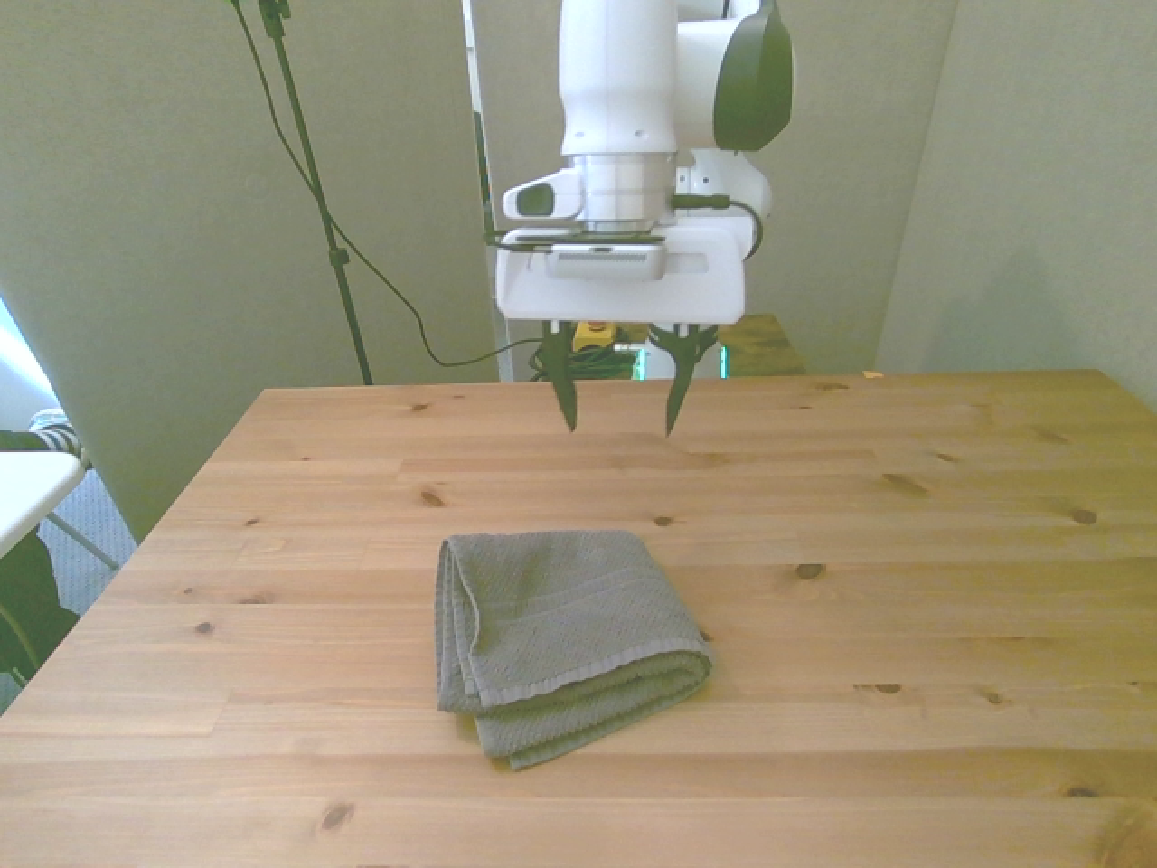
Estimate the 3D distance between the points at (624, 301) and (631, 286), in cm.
1.2
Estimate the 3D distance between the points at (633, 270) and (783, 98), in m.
0.174
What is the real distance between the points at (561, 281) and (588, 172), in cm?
8.8
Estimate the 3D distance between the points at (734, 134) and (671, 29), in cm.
10.2
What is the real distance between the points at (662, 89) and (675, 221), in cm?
9.1
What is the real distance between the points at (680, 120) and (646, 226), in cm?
9.8
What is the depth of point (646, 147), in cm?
48.7
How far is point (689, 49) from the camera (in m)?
0.530
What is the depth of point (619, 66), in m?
0.464
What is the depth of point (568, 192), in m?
0.503
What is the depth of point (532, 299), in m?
0.558
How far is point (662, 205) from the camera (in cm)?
51.1
